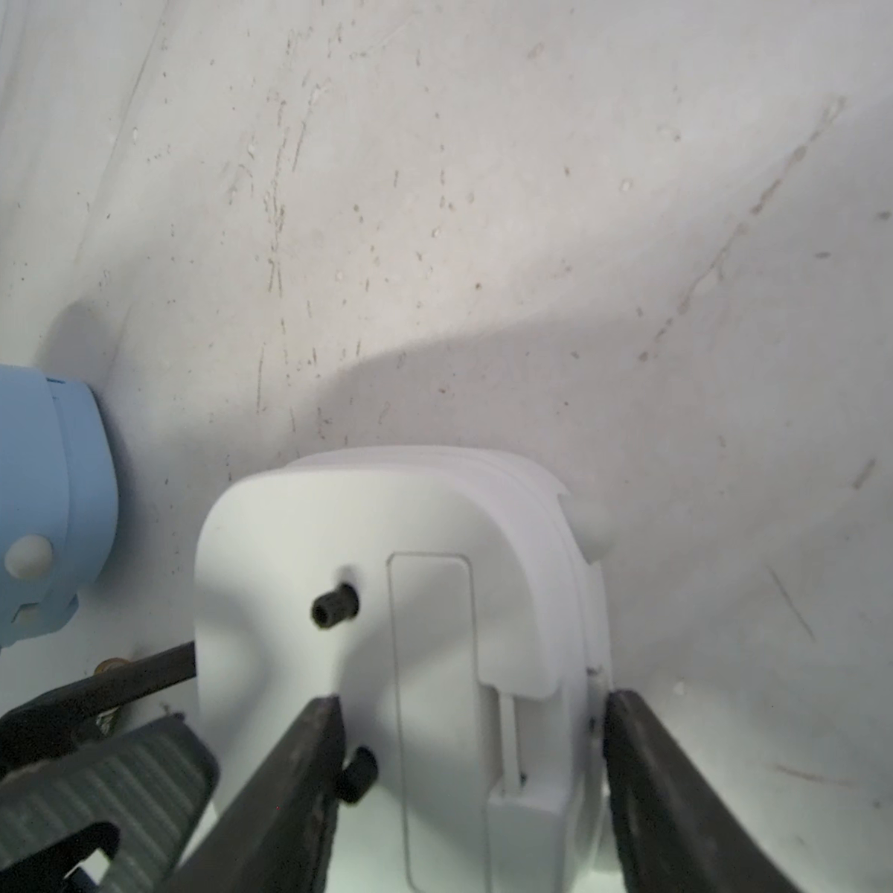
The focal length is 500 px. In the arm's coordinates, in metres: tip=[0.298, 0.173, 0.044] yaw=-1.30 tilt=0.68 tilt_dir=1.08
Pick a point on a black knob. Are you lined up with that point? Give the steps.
Black knob: pixel (333, 607)
Spot straight below the gripper: (472, 721)
Error right in the image: about -0.018 m
Error up in the image: about 0.022 m
Image right, in the arm's axes = (cos(yaw), sin(yaw)) = (cos(-1.30), sin(-1.30)) = (0.267, -0.964)
Image up, in the arm's axes = (-sin(yaw), cos(yaw)) = (0.964, 0.267)
Move = error right * image right + error up * image up = -0.018 * (0.267, -0.964) + 0.022 * (0.964, 0.267) = (0.016, 0.023) m
Target = tip + move = (0.298, 0.173) + (0.016, 0.023) = (0.314, 0.196) m
Distance to move = sqrt(0.016^2 + 0.023^2) = 0.028 m
Lined up (within 0.02 m)? 0.028 >= 0.02, so no
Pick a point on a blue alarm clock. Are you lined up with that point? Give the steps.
Blue alarm clock: pixel (11, 511)
Spot straight below the gripper: (472, 721)
Error right in the image: about -0.169 m
Error up in the image: about 0.024 m
Image right, in the arm's axes = (cos(yaw), sin(yaw)) = (cos(-1.30), sin(-1.30)) = (0.267, -0.964)
Image up, in the arm's axes = (-sin(yaw), cos(yaw)) = (0.964, 0.267)
Move = error right * image right + error up * image up = -0.169 * (0.267, -0.964) + 0.024 * (0.964, 0.267) = (-0.022, 0.169) m
Target = tip + move = (0.298, 0.173) + (-0.022, 0.169) = (0.276, 0.342) m
Distance to move = sqrt((-0.022)^2 + 0.169^2) = 0.170 m
Lined up (within 0.02 m)? 0.170 >= 0.02, so no
